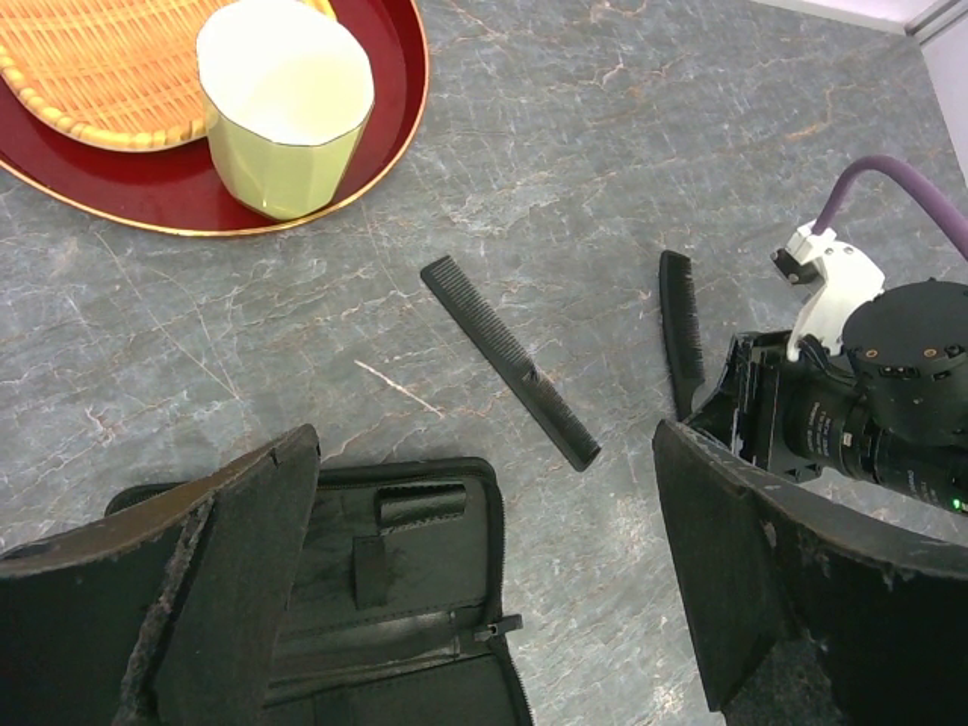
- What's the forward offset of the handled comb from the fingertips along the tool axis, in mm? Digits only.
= 258
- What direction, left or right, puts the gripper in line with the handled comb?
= right
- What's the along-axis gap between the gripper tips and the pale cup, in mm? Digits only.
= 200
